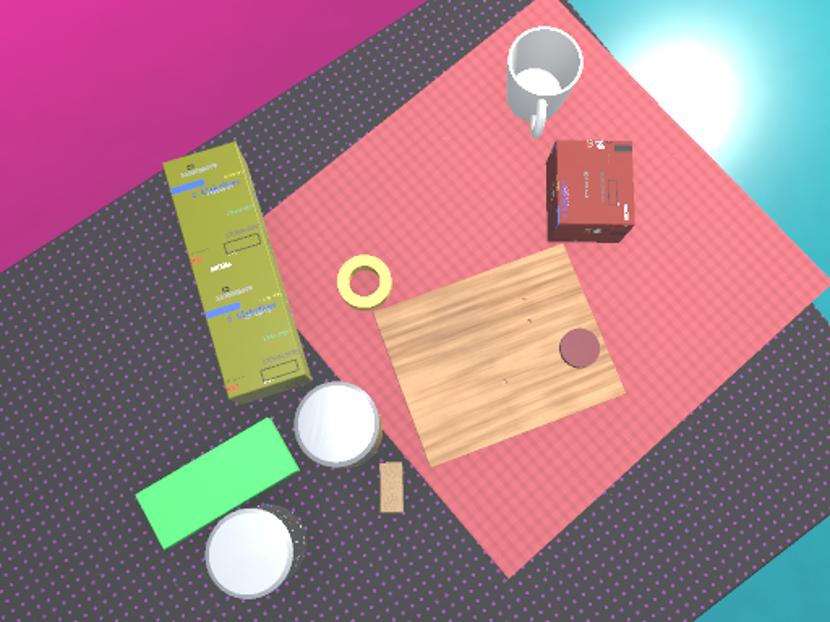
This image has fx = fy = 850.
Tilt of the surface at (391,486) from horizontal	0°
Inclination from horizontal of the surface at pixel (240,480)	0°
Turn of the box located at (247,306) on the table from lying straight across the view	72°
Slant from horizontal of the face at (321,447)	1°
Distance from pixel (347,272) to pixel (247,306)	0.11 m
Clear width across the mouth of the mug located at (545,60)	0.07 m
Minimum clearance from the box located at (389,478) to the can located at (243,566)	0.08 m
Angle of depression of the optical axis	79°
